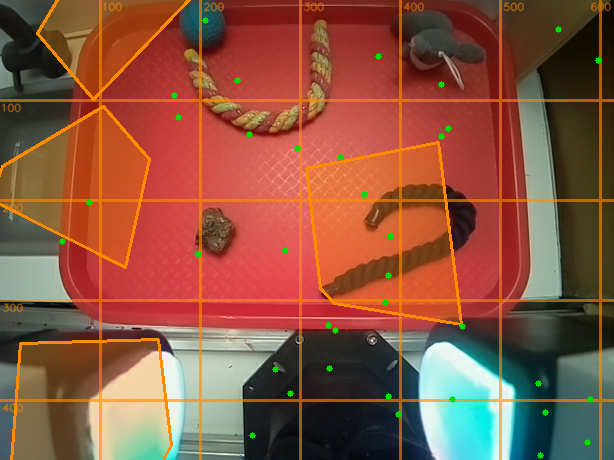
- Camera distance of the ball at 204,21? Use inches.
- Maybe 11.2 inches.
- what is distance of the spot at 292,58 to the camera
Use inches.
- Roughly 12.2 inches from the viewpoint.
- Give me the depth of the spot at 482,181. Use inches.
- Somewhere near 11.8 inches.
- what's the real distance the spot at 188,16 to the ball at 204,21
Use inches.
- I'd say 0.6 inches.
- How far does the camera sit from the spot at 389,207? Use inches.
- It's about 11.5 inches away.
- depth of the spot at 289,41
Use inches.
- Somewhere near 12.3 inches.
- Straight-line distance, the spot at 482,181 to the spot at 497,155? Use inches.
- Around 1.2 inches, point to point.
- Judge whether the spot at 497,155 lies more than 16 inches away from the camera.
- no
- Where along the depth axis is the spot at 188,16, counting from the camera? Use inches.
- It's about 11.2 inches away.
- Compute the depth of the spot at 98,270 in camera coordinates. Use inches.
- Looks like 11.3 inches.
